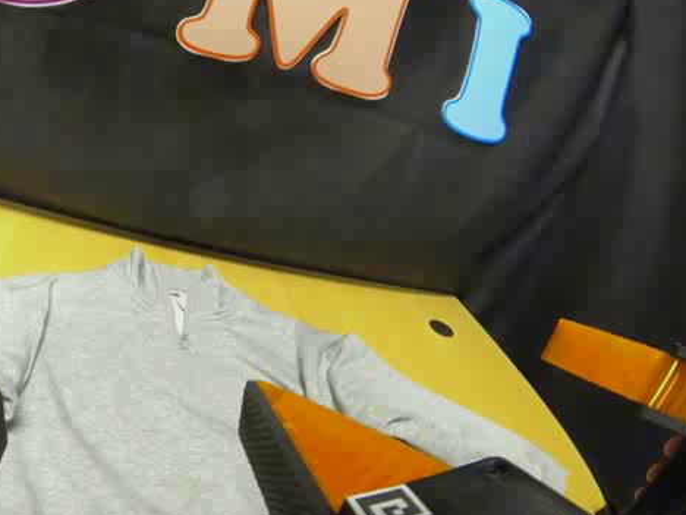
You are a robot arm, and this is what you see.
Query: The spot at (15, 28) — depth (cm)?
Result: Approximately 40.2 cm.
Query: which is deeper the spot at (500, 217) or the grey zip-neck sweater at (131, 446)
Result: I'd go with the spot at (500, 217).
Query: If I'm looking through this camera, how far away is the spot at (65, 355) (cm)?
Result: Close to 38.8 cm.
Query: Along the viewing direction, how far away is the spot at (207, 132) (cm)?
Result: The camera is 58.9 cm from the spot at (207, 132).
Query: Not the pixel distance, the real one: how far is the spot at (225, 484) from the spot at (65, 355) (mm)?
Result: The distance is about 210 mm.
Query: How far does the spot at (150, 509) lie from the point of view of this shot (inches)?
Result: The camera is 11.6 in from the spot at (150, 509).
